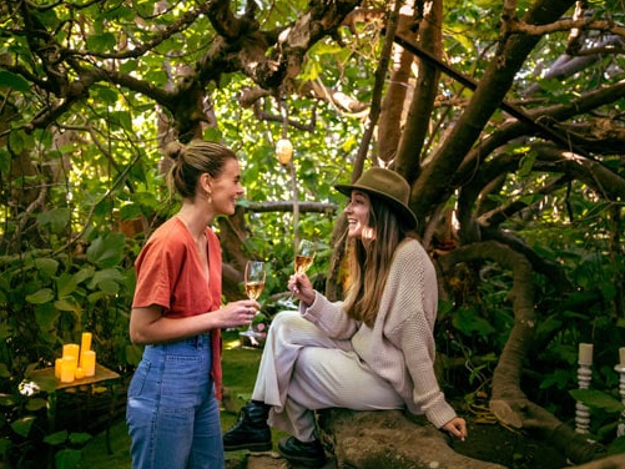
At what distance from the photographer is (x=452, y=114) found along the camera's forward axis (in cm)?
651

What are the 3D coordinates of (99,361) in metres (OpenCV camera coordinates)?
(-1.50, 0.89, 4.40)

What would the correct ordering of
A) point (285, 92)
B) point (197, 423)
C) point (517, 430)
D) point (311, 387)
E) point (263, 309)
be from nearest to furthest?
point (197, 423) → point (311, 387) → point (517, 430) → point (285, 92) → point (263, 309)

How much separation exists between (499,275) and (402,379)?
3.23 meters

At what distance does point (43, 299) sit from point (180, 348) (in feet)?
3.83

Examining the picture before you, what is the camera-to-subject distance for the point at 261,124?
7.78 m

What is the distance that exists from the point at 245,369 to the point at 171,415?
123 inches

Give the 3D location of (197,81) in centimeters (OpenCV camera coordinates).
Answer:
(-66, -88, 361)

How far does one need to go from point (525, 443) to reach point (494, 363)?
3.43ft

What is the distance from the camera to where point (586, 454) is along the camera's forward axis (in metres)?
3.13

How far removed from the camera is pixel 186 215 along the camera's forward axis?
233cm

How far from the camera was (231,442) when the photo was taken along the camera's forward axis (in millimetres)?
2949

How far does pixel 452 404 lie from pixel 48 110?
296 cm

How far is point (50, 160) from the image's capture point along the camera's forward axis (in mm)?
4963

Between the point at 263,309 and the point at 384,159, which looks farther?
the point at 263,309

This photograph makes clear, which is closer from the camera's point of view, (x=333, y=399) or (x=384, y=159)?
(x=333, y=399)

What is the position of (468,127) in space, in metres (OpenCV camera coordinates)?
(0.87, -0.60, 3.55)

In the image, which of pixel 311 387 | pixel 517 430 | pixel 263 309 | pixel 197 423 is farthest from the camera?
pixel 263 309

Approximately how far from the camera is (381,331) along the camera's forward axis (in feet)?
9.14

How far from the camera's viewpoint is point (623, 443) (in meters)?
2.42

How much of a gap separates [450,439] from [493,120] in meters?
2.58

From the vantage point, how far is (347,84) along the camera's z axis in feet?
22.1
